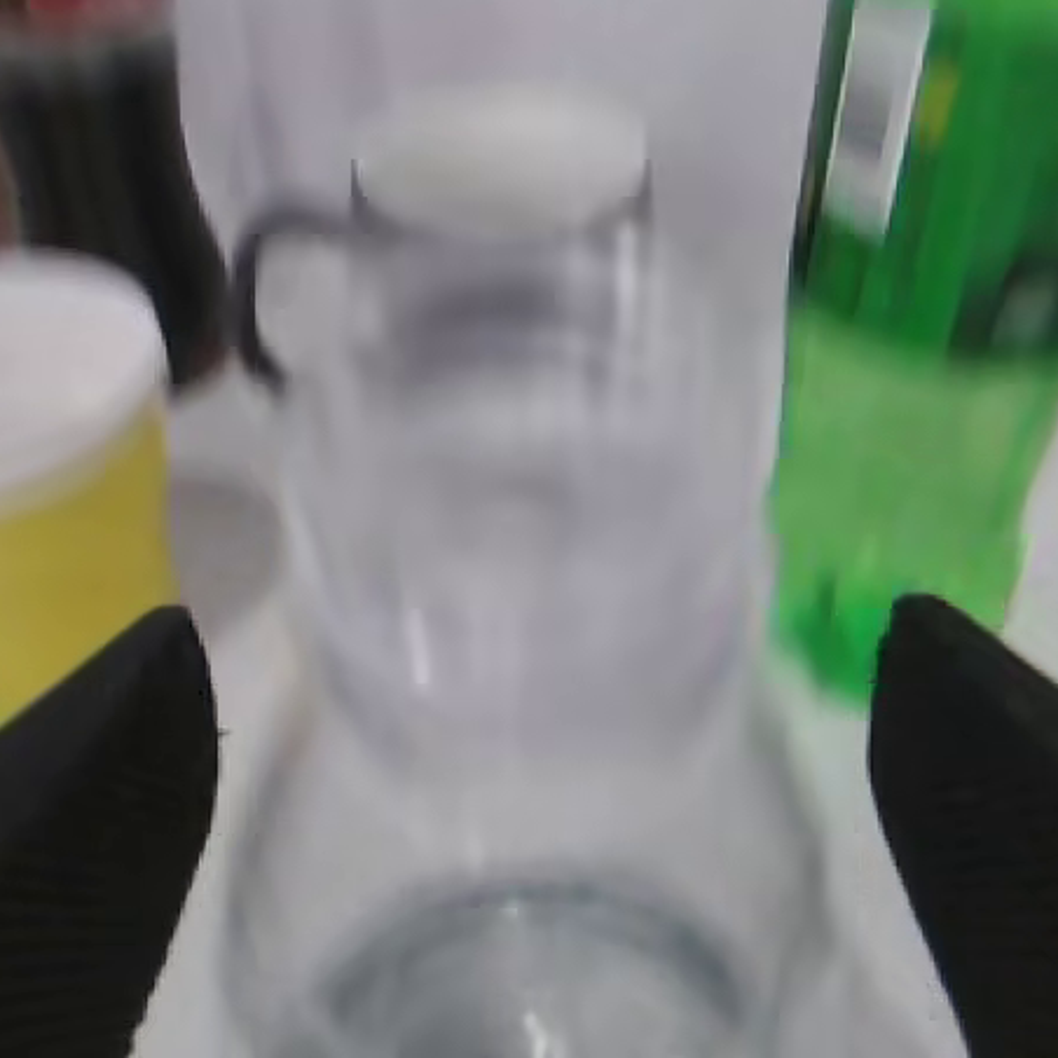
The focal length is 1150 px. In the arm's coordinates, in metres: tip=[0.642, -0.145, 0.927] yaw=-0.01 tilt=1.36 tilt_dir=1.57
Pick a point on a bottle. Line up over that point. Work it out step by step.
Bottle: pixel (511, 523)
Where the gripper would land: below the image
Gap right in the image ≈ -0.013 m
Gap up in the image ≈ 0.155 m
Image right, in the arm's axes = (cos(yaw), sin(yaw)) = (cos(-0.01), sin(-0.01)) = (1.000, -0.010)
Image up, in the arm's axes = (-sin(yaw), cos(yaw)) = (0.010, 1.000)
Move = gap right × image right + gap up × image up = -0.013 × (1.000, -0.010) + 0.155 × (0.010, 1.000) = (-0.011, 0.155) m
Goal = tip + move = (0.642, -0.145) + (-0.011, 0.155) = (0.631, 0.010) m
Length of the move = √((-0.011)² + 0.155²) = 0.155 m
Lined up before moving (within 0.02 m)? 0.155 ≥ 0.02, so no
